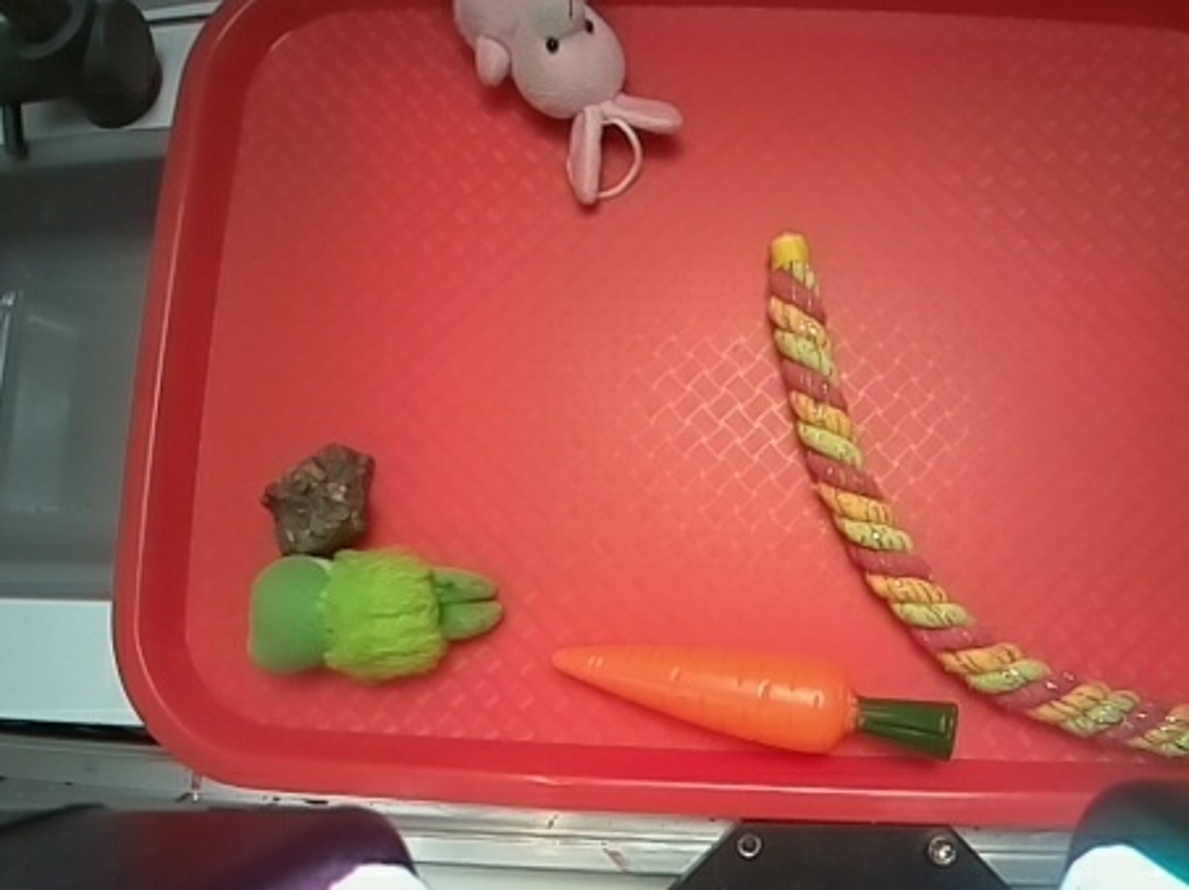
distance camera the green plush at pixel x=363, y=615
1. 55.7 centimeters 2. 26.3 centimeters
2
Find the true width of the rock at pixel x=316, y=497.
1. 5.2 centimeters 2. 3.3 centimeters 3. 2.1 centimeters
2
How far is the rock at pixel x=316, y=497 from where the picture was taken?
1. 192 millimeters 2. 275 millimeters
2
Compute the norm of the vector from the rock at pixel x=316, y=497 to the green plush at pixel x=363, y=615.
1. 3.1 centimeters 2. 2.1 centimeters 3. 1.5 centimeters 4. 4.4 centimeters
4
